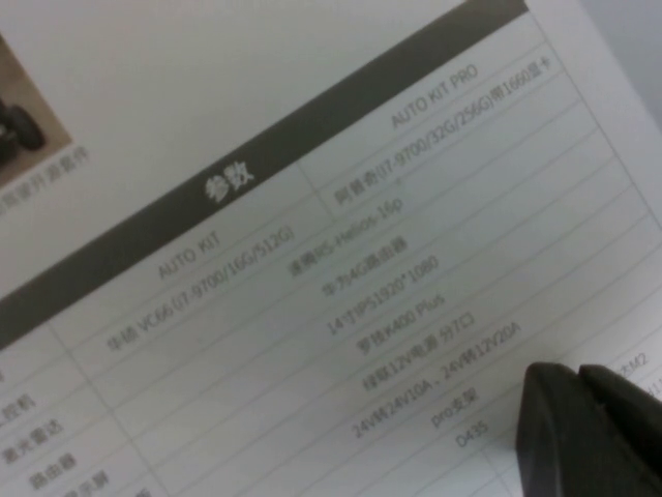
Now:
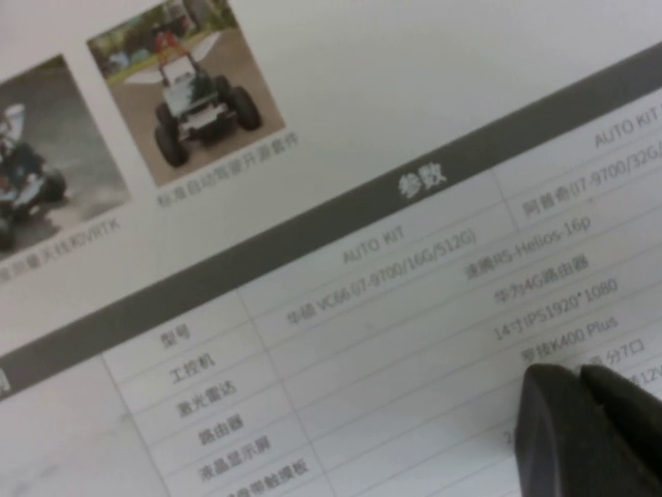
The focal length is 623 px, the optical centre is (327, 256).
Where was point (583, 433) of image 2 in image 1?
on the gripper
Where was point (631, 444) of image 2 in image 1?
on the gripper
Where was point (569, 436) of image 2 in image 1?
on the gripper
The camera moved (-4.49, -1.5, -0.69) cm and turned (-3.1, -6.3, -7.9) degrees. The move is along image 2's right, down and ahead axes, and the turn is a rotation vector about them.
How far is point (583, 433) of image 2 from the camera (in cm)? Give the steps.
Same point in image 1: it moves with the camera, so can't triangulate
Depth by eye ≈ 8.5 cm
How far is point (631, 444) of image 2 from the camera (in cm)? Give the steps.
Same point in image 1: it moves with the camera, so can't triangulate
Depth by eye ≈ 8.9 cm
